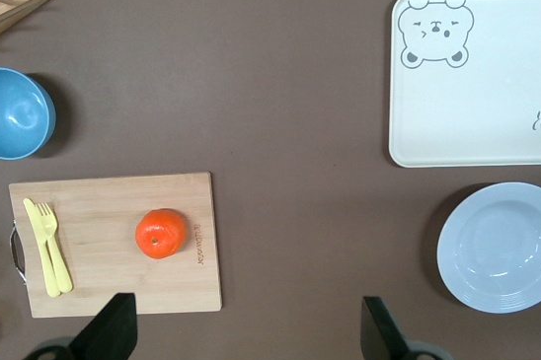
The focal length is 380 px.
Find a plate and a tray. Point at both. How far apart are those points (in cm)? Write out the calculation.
Plate: at (506, 246), depth ≈ 63.5 cm
Tray: at (493, 80), depth ≈ 59.4 cm
Offset across the image ≈ 27.1 cm
Depth offset = 63.5 − 59.4 = 4.1 cm
Straight-line distance = √(offset across the image² + depth offset²) = √(27.1² + 4.1²) = 27.4 cm
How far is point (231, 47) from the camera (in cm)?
59.1
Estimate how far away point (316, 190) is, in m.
0.627
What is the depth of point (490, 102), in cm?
59.9
